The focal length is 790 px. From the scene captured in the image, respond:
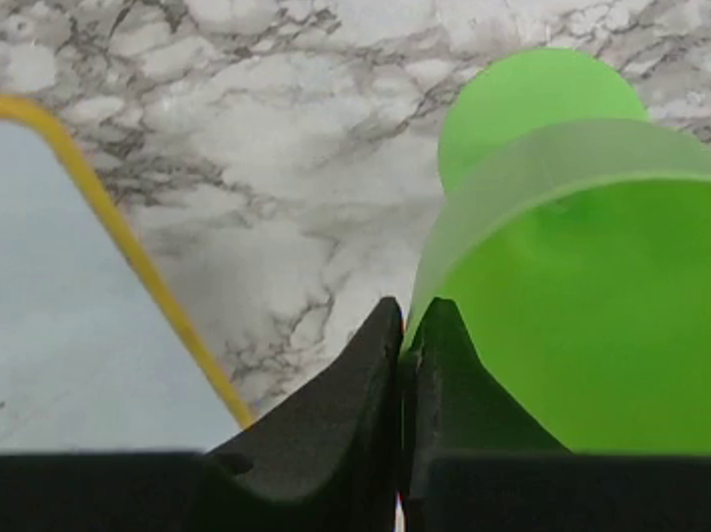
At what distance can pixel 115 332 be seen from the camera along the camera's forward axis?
11.44 inches

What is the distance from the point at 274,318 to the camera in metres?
0.385

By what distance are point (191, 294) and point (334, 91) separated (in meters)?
0.116

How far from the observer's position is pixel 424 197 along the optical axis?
38.7cm

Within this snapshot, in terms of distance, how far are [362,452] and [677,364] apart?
114 millimetres

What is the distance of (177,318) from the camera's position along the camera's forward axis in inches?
11.73

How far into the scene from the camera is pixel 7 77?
1.157 ft

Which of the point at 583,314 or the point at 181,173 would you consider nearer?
the point at 583,314

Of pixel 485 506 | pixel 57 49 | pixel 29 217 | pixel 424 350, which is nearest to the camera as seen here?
pixel 485 506

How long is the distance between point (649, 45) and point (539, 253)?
0.254 metres

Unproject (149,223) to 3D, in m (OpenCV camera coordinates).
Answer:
(-0.092, -0.020, 0.370)

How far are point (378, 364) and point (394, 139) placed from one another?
0.283 m

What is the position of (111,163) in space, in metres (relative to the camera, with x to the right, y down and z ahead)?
(-0.108, -0.046, 0.364)

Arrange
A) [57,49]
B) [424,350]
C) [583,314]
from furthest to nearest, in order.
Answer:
[57,49] > [583,314] > [424,350]

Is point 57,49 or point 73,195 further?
point 57,49

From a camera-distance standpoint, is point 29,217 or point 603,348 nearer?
point 603,348

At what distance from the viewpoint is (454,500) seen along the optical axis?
3.3 centimetres

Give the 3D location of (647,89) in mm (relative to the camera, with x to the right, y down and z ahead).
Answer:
(154, -93, 396)

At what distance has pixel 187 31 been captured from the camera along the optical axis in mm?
360

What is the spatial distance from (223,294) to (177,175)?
5.9 centimetres

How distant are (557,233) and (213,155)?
0.214 metres

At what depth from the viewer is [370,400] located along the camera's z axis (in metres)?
0.095

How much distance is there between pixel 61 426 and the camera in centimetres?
30.8
